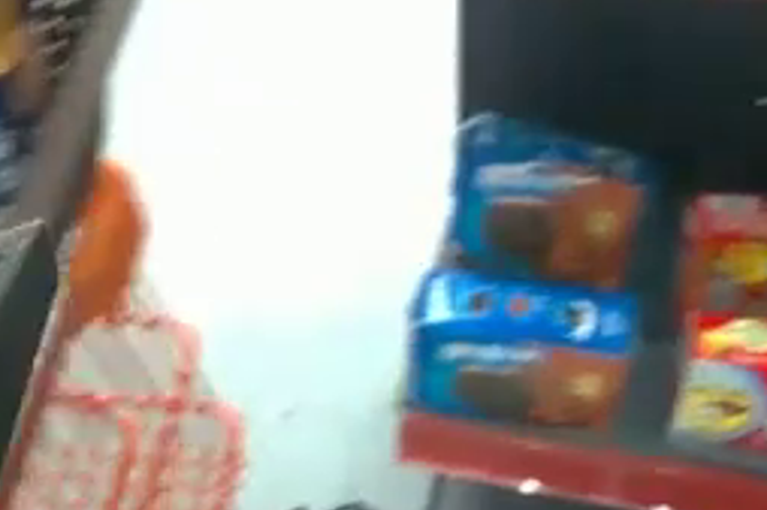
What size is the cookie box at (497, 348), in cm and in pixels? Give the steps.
Real size ≈ 13.4 cm
Edge pixels: (412, 335), (626, 369)
Size in the image = √((626 − 412)² + (369 − 335)²) = 217 px
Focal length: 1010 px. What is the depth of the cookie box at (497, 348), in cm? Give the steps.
Distance from the camera = focal length × real size / size in the image = 1010 × 13.4 / 217 = 62.4 cm
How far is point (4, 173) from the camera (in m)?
0.404
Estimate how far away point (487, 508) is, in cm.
115.0
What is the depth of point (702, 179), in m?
0.724
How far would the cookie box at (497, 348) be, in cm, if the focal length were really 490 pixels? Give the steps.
Distance from the camera = focal length × real size / size in the image = 490 × 13.4 / 217 = 30.3 cm
